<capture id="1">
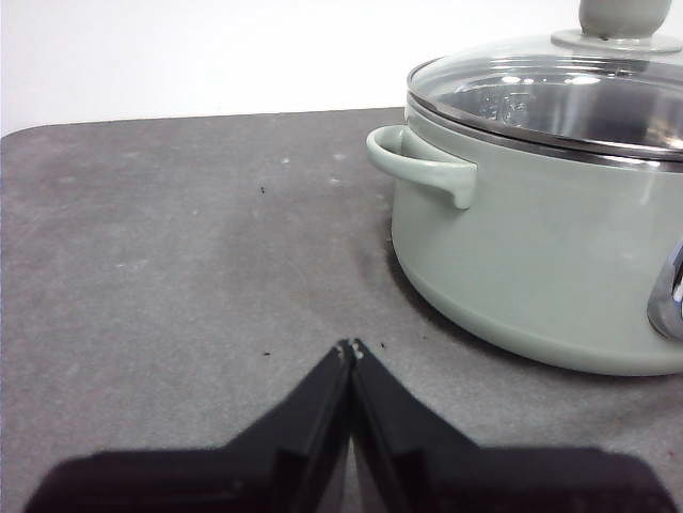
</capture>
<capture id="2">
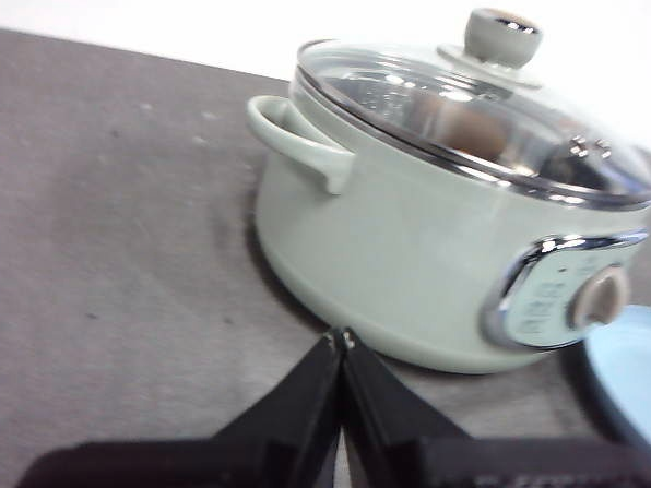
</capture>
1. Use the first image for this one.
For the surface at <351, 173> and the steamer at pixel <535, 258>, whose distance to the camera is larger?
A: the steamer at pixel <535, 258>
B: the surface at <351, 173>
B
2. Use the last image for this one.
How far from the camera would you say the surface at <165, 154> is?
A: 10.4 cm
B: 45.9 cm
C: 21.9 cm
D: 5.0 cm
B
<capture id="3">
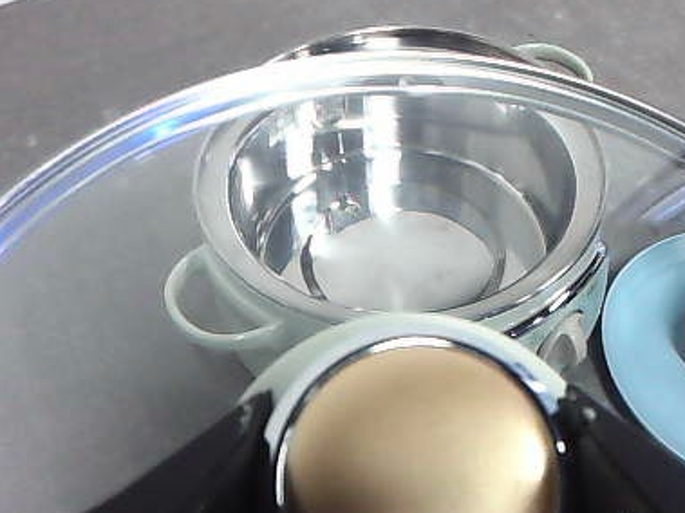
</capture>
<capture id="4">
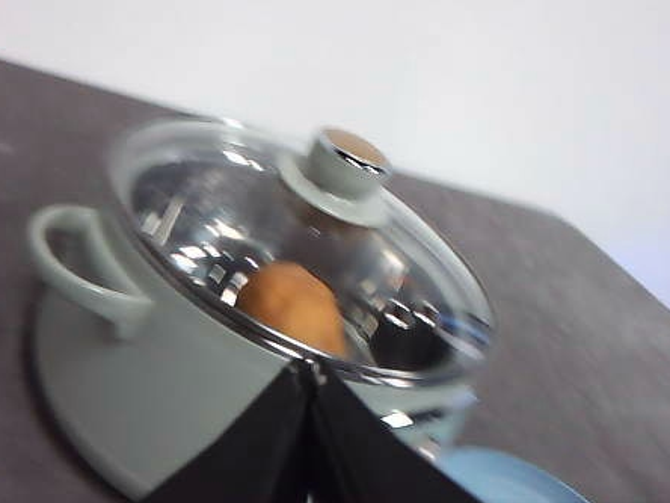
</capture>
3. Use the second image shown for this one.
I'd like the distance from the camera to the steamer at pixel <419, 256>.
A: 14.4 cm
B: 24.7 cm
B
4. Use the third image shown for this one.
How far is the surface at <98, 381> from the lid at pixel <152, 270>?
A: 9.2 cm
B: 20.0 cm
A
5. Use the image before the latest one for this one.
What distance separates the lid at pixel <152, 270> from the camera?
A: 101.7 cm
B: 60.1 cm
B
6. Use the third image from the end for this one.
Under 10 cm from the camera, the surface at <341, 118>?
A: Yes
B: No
B
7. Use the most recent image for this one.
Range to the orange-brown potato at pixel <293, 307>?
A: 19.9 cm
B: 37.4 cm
B
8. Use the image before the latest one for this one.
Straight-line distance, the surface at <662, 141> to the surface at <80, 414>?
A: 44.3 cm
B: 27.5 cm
A
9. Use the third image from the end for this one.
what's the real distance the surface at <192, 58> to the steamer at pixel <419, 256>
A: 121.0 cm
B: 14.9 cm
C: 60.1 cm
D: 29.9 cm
C
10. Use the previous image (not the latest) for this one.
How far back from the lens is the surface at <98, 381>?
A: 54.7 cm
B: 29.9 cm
A
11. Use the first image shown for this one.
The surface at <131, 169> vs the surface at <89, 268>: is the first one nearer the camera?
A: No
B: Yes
A
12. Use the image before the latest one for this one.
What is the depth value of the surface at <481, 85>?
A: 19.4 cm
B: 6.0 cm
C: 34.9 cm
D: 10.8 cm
A
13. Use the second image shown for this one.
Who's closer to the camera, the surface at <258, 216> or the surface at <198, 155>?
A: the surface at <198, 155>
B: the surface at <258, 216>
B
